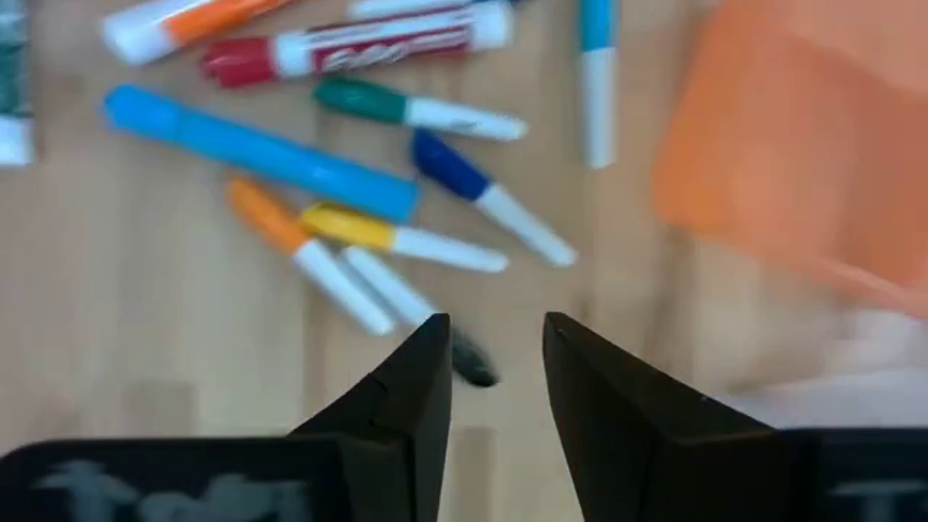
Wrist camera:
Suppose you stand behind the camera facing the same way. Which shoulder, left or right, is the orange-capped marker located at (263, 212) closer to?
left
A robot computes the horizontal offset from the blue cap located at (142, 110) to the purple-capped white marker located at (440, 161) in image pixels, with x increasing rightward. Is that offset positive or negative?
positive
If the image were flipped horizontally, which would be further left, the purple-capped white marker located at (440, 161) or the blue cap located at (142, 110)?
the purple-capped white marker
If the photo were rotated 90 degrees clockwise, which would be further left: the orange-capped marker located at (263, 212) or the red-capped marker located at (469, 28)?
the orange-capped marker
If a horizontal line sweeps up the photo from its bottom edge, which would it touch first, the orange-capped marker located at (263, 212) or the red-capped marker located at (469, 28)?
the orange-capped marker
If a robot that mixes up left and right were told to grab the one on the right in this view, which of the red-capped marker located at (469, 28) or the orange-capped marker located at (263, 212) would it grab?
the orange-capped marker
